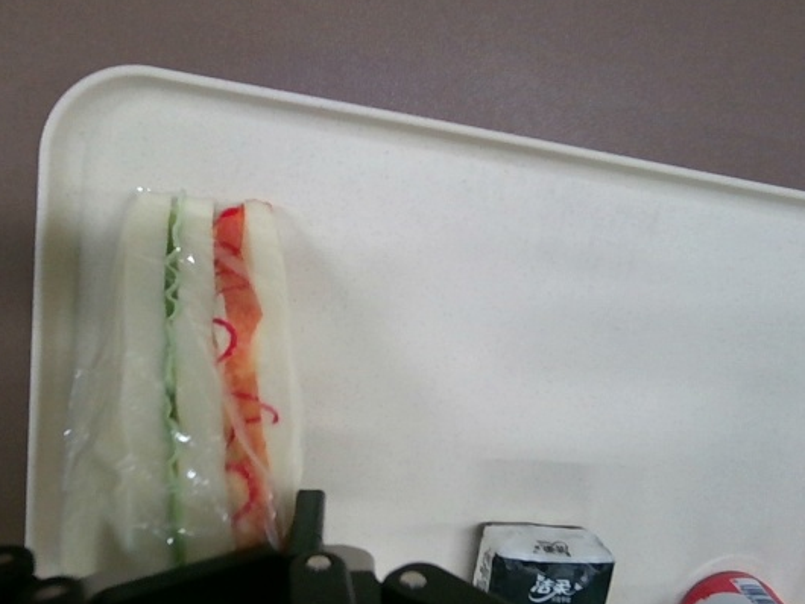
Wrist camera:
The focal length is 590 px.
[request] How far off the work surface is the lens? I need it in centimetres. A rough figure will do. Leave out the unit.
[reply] 23
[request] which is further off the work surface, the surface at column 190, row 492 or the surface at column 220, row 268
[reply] surface at column 190, row 492
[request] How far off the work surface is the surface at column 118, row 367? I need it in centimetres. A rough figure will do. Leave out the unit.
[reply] 8
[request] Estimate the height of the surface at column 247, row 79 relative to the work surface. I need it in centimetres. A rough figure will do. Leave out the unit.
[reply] 0
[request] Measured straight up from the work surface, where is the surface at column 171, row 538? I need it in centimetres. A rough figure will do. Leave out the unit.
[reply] 10
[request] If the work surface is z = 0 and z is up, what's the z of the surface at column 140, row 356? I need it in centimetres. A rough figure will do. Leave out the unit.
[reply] 8
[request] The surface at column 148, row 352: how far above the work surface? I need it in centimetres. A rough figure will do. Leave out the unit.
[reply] 8
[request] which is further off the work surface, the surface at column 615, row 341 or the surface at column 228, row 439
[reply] surface at column 228, row 439
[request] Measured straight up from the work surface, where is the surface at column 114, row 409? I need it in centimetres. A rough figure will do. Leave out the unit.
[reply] 8
